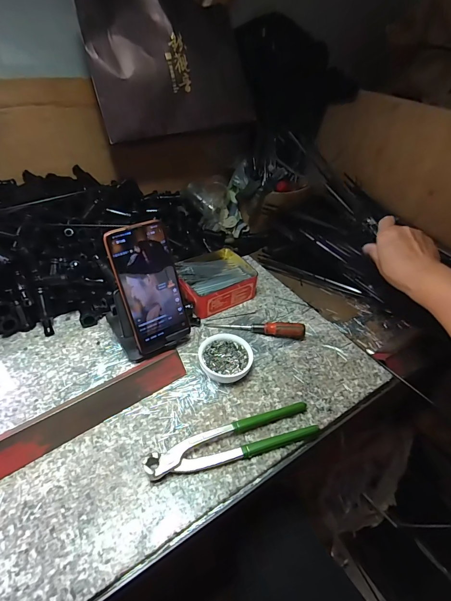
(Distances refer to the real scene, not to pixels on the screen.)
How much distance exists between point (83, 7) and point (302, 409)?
0.643m

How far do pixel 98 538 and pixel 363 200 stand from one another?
764mm

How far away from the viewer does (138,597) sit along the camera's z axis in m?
0.637

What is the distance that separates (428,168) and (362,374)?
17.59 inches

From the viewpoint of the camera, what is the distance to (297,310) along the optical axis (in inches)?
21.77

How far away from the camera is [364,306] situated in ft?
2.014

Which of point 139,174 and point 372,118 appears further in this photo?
point 139,174

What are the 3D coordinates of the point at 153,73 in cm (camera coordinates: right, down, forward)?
(-11.9, -37.6, 53.1)

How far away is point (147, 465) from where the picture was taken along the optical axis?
13.19 inches

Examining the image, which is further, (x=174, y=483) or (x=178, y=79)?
(x=178, y=79)

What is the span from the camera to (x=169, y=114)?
1.860ft

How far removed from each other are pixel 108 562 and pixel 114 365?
0.718 feet

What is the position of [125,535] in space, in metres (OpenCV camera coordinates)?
(-0.093, 0.220, 0.300)

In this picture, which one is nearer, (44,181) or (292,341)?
(292,341)

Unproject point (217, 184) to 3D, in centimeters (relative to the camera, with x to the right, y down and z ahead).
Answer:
(-2.0, -28.9, 80.1)

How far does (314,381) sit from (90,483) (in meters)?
0.297

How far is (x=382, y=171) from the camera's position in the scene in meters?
0.716

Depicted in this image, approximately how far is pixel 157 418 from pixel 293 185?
0.589m

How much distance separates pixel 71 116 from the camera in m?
0.582

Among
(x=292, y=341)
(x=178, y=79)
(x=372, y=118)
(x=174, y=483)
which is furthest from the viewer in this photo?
(x=372, y=118)

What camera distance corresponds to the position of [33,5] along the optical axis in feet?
1.743

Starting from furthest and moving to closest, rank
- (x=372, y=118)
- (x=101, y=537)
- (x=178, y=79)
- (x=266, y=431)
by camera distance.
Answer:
(x=372, y=118)
(x=178, y=79)
(x=266, y=431)
(x=101, y=537)

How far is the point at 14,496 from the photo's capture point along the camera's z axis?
318 mm
